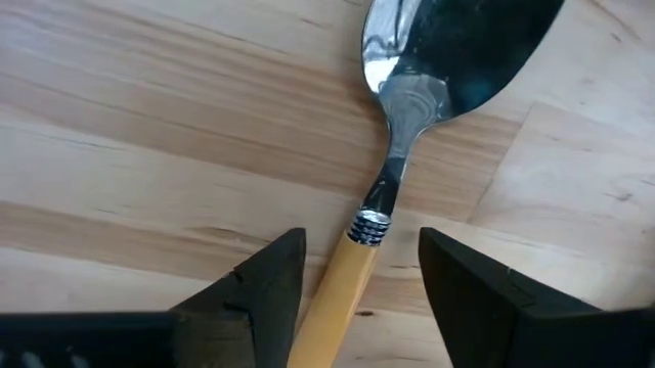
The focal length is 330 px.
**Question:** Are my finger tips less than 0.5 inches off from the spoon? Yes or no?
**Answer:** no

**Question:** how much to move the arm left or right and up or down so it lines up with the orange handle
Use inches.
**Answer:** left by 0.3 inches and down by 0.6 inches

